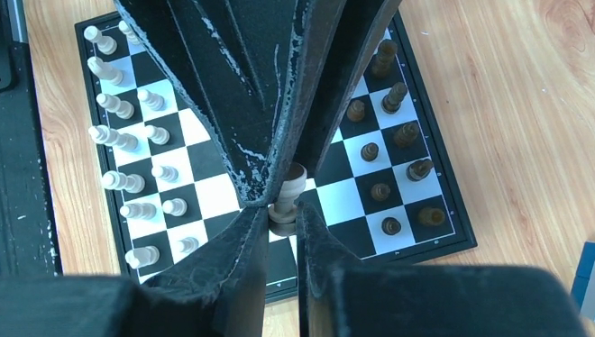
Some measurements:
Say which is more distant from the camera: the spot at [379, 173] or the spot at [244, 66].
The spot at [379, 173] is deeper.
Distance of the spot at [237, 227] from the lens?
I'd estimate 11.1 centimetres.
Camera-to-spot at [164, 164] range?
It's roughly 36.7 centimetres from the lens.
In this photo, does the spot at [344, 169] lie less than 80 centimetres from the point the shot was taken from? Write 1 for yes and 0 for no.
1
Who is nearer to the camera, the spot at [136, 321] or the spot at [574, 134]?
the spot at [136, 321]
What's the spatial distance between the spot at [244, 66] and the spot at [136, 321]?
Looks like 7.8 centimetres.
I'm wondering how far the spot at [164, 164] is from the spot at [574, 134].
Around 38.8 centimetres, point to point.
Kindly provide the distance between the spot at [237, 227] and the spot at [344, 169].
Close to 24.9 centimetres.
